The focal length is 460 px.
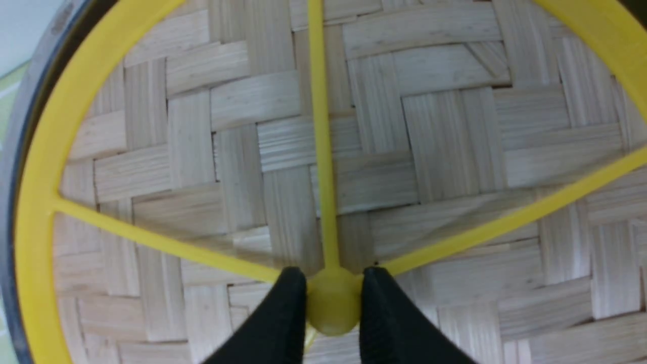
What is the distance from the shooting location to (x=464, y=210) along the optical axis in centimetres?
11.9

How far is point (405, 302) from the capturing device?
0.095 meters

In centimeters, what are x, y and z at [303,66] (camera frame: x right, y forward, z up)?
(-0.6, 12.5, 3.3)

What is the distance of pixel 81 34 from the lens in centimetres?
13.3

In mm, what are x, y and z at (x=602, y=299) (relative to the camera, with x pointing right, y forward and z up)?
(71, 117, -29)

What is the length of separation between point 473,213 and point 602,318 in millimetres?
42

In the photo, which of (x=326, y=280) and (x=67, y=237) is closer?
(x=326, y=280)

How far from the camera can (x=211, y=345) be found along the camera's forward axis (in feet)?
0.415

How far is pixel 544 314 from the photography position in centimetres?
11.8

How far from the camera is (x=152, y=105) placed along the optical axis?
13.2 centimetres

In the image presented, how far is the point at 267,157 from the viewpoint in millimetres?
126

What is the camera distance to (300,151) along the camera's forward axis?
0.410 feet

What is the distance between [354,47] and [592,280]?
0.086 metres

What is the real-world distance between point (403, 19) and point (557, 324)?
0.089m

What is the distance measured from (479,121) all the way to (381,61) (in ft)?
0.099

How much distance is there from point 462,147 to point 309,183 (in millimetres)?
42

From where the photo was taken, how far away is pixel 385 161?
0.400ft

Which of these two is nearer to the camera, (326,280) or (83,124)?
(326,280)

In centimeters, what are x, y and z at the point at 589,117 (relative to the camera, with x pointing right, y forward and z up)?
(6.8, 11.8, 1.8)
